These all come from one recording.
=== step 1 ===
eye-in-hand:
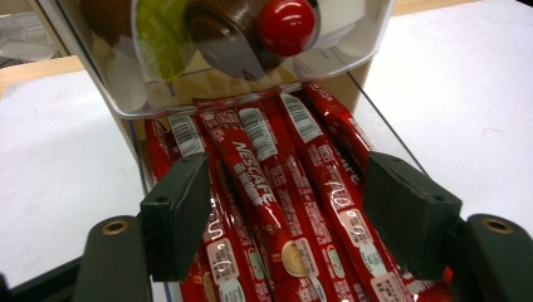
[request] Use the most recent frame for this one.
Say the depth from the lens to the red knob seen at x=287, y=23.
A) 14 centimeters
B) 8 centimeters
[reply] B) 8 centimeters
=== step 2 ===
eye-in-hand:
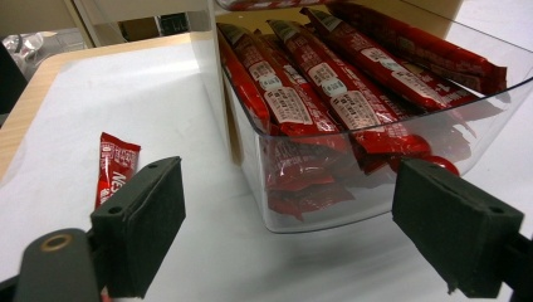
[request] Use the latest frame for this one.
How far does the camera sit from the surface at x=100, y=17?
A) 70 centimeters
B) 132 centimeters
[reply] B) 132 centimeters
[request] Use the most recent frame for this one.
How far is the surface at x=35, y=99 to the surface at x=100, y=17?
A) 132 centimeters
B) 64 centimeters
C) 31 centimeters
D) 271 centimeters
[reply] A) 132 centimeters
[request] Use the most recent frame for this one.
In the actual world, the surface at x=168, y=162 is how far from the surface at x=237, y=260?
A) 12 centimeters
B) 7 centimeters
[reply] B) 7 centimeters
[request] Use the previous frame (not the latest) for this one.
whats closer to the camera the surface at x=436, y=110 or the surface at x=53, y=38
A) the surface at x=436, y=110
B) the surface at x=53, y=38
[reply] A) the surface at x=436, y=110
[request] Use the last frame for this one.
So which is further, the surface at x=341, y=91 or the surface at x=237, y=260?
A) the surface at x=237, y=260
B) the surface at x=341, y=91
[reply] A) the surface at x=237, y=260
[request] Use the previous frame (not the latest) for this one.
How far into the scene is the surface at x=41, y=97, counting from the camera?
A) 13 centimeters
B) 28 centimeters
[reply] B) 28 centimeters
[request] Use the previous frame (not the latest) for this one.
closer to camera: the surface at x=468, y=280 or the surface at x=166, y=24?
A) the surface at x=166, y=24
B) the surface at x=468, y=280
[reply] B) the surface at x=468, y=280
